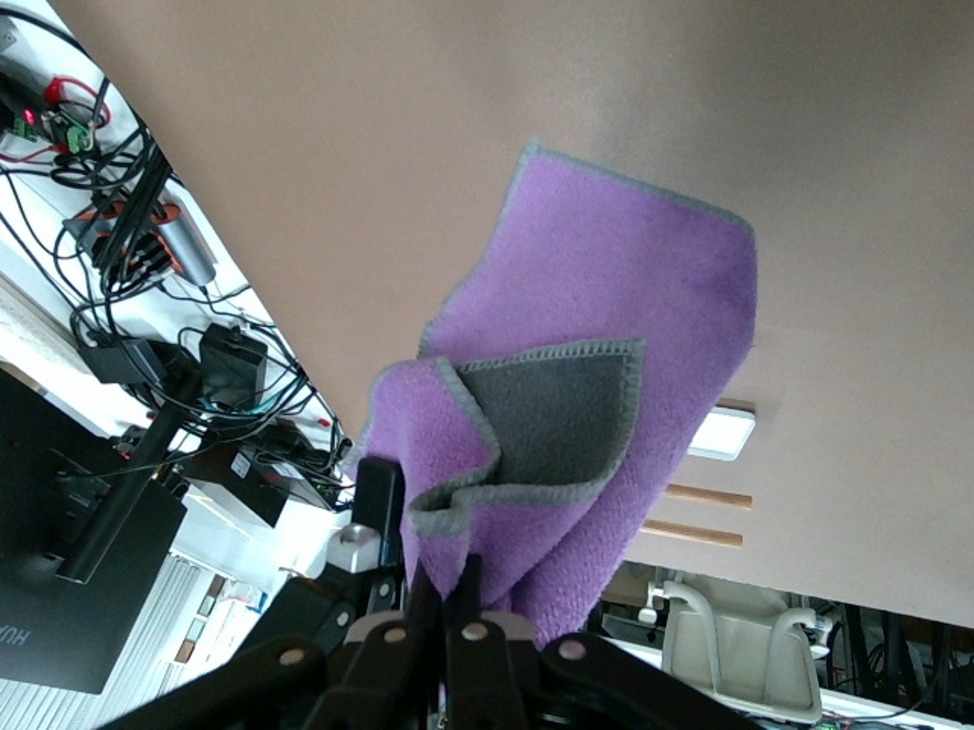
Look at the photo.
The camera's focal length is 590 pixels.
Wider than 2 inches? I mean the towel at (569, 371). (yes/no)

Yes.

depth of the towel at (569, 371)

6.9 inches.

